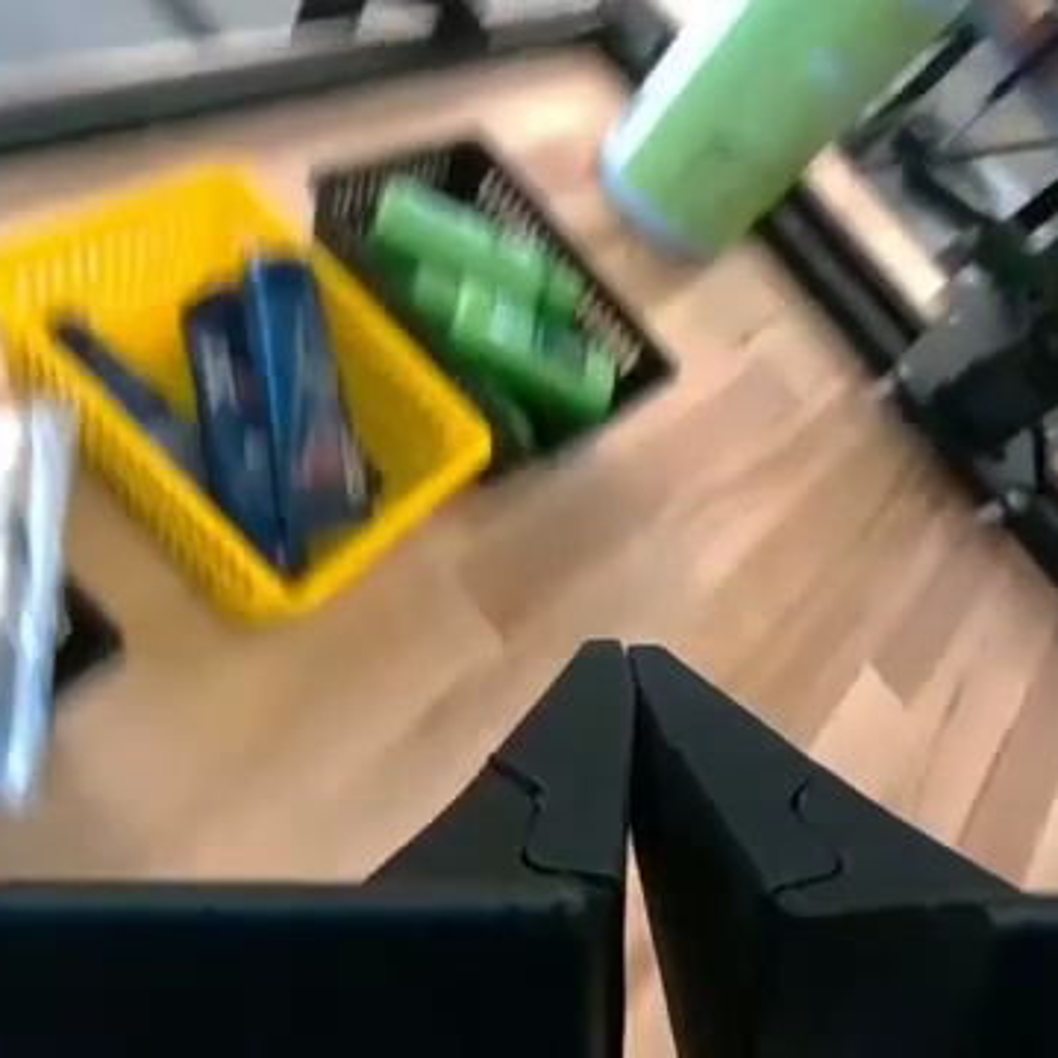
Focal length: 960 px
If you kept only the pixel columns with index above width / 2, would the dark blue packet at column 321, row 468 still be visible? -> no
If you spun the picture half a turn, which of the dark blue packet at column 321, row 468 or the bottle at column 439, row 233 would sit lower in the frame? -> the bottle
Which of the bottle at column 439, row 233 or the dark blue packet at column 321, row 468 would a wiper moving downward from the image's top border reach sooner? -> the bottle
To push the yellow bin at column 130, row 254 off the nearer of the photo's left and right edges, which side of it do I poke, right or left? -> right
